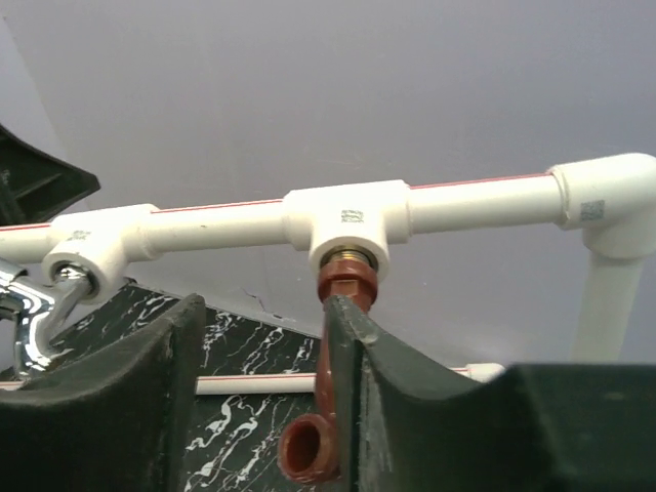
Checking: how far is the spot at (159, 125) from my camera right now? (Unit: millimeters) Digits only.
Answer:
655
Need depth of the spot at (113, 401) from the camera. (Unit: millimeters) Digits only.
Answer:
68
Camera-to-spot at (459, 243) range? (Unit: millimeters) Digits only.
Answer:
539
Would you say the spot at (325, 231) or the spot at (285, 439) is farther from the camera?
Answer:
spot at (325, 231)
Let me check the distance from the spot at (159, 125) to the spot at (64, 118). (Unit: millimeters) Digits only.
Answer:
228
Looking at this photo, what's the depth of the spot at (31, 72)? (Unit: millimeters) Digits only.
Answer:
713
